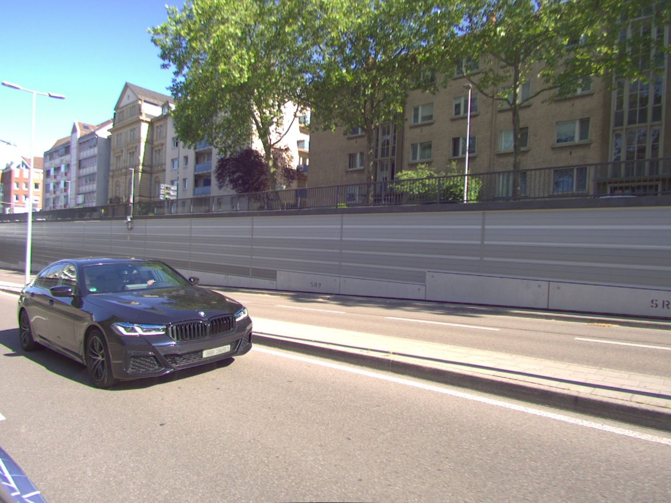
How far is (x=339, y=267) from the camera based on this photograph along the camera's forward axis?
57.7ft

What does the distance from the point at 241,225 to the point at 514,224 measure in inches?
546

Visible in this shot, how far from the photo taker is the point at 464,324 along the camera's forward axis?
1017 cm

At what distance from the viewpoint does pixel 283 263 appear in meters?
19.8

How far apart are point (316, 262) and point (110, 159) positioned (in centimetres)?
6617

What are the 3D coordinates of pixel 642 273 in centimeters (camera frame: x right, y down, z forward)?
(793, 57, 1095)

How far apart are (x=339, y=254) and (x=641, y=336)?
10.8 metres

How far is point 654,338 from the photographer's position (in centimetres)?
850

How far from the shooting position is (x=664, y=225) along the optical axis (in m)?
10.7

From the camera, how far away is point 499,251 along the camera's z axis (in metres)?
13.3

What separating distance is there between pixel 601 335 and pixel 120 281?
9.56m

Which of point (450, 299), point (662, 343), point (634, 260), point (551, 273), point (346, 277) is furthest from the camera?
point (346, 277)

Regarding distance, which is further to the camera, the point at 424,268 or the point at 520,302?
the point at 424,268

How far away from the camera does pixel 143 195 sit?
59.6 m

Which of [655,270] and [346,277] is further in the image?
[346,277]

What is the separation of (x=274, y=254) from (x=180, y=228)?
9.05 meters

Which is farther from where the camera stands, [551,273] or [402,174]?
[402,174]

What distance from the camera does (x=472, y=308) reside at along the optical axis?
1339 centimetres

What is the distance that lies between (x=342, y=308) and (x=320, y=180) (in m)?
25.1

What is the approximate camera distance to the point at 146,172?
59826 mm

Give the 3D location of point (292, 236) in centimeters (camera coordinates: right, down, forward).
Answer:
(-199, -67, 1950)

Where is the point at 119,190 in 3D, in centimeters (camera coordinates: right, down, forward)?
(-3361, -932, 6461)

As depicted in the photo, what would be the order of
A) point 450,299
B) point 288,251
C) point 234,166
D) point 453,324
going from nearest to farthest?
1. point 453,324
2. point 450,299
3. point 288,251
4. point 234,166
